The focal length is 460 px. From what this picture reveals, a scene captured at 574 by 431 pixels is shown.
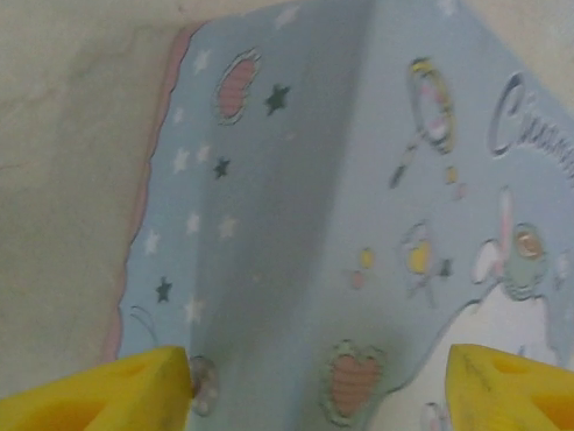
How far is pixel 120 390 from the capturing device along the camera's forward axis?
0.074 meters

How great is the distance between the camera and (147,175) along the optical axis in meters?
0.129

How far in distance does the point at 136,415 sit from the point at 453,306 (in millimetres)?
73

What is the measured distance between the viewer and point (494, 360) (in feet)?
0.260

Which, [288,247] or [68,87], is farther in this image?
[68,87]

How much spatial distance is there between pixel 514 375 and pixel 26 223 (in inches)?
4.36

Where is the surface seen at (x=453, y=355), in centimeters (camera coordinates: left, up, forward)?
(-3.3, -2.7, 8.9)

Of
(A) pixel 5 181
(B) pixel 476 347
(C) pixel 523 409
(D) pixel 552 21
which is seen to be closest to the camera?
(C) pixel 523 409

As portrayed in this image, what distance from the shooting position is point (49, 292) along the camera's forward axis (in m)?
0.120

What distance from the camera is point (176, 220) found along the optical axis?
111 mm

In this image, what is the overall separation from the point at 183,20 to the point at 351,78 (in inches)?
3.05

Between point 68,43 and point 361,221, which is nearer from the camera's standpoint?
point 361,221

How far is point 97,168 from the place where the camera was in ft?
0.402

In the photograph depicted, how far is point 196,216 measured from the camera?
0.342 ft

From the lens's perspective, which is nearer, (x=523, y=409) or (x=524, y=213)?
(x=523, y=409)

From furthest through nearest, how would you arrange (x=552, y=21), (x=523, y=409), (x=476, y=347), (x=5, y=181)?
(x=552, y=21) > (x=5, y=181) > (x=476, y=347) > (x=523, y=409)

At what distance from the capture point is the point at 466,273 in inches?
4.30

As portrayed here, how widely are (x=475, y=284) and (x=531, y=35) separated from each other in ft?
0.824

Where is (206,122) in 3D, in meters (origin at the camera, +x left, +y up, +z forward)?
(0.019, 0.022, 0.107)

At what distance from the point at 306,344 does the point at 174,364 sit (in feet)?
0.088

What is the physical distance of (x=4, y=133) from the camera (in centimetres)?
10.7

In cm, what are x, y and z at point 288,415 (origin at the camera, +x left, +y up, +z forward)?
(0.0, -3.3, 7.7)
